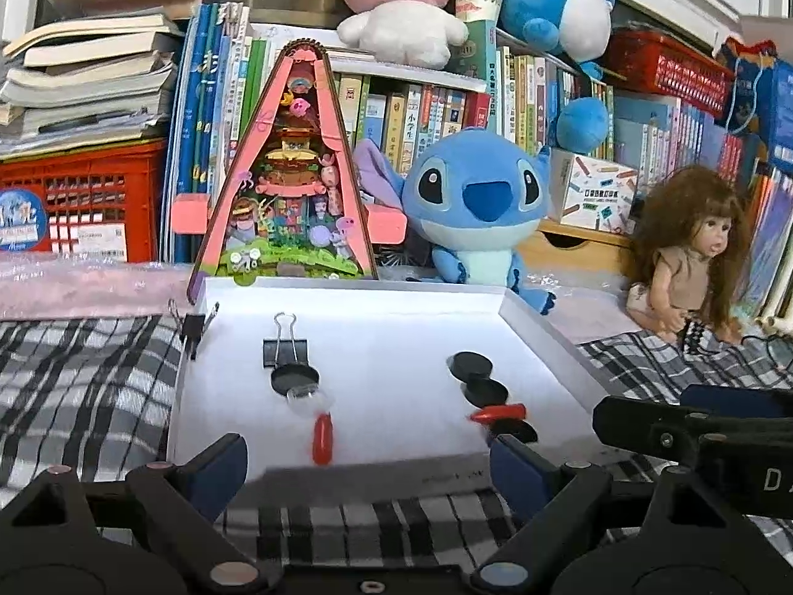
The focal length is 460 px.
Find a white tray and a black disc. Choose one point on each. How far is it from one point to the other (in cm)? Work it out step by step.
White tray: pixel (379, 339), depth ≈ 38.1 cm
Black disc: pixel (465, 365), depth ≈ 35.3 cm
Difference across the image ≈ 6.9 cm
Depth difference = 38.1 − 35.3 = 2.8 cm
Total distance = √(difference across the image² + depth difference²) = √(6.9² + 2.8²) = 7.4 cm
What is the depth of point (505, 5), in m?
0.487
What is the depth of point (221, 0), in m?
0.426
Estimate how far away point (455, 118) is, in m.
0.500
